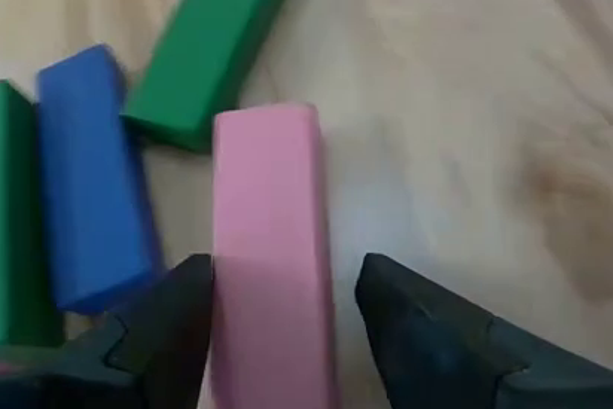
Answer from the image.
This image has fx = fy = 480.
shift to point the fingers at the green block at (212,39) = 2.0 centimetres left and 5.0 centimetres up.
gap fingertips the pink block at (271,339) = 1.8 centimetres.
the green block at (212,39) offset from the gripper tips along pointing direction = 3.6 centimetres.
